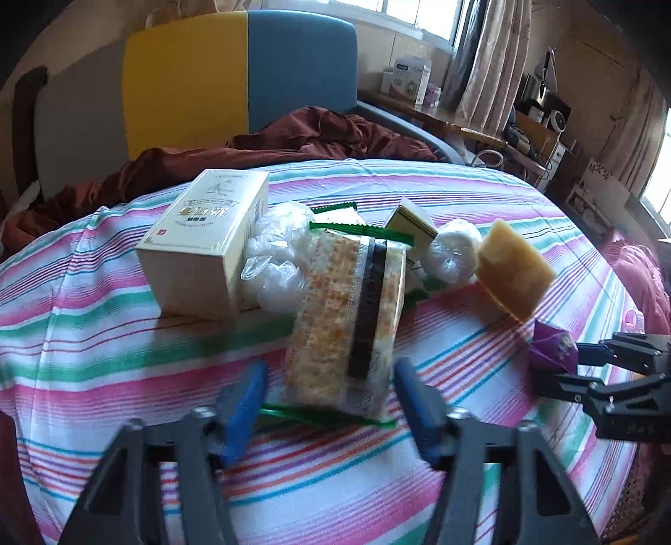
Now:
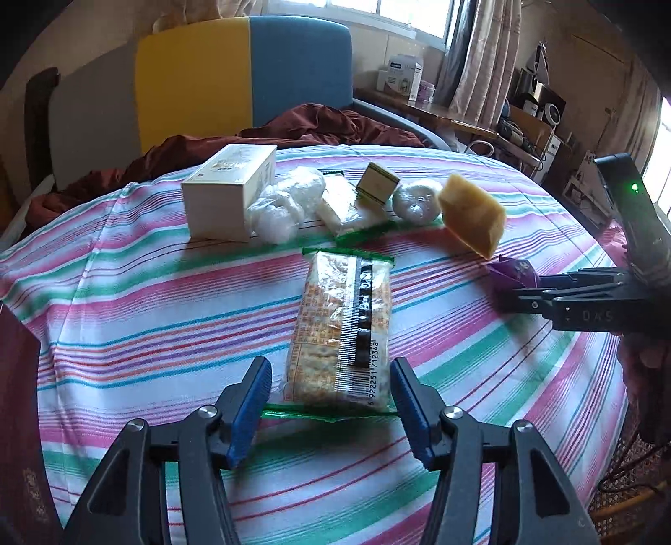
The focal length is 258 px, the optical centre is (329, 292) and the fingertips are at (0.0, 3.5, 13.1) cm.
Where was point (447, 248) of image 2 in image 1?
[482, 315]
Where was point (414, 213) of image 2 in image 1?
[448, 272]
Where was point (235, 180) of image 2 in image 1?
[211, 247]
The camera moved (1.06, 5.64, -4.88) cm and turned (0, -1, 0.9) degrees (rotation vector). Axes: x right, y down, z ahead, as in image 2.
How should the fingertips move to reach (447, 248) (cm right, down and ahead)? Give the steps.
In image 1: (482, 315)
Lens distortion: too large to triangulate
Depth ≈ 21.8 cm
Right of the camera ≈ 10.9 cm
Down from the camera ≈ -4.0 cm
Offset = (right, down, depth) − fingertips = (10.9, -4.0, 21.8) − (0.0, 3.5, 13.1) = (10.9, -7.5, 8.7) cm
Would the fingertips close on that exact spot? no
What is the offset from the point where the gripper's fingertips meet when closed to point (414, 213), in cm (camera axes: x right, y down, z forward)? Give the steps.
In image 1: (448, 272)
Lens distortion: too large to triangulate
Depth ≈ 21.8 cm
Right of the camera ≈ 7.7 cm
Down from the camera ≈ -7.2 cm
Offset = (right, down, depth) − fingertips = (7.7, -7.2, 21.8) − (0.0, 3.5, 13.1) = (7.7, -10.7, 8.7) cm
Would the fingertips close on that exact spot? no
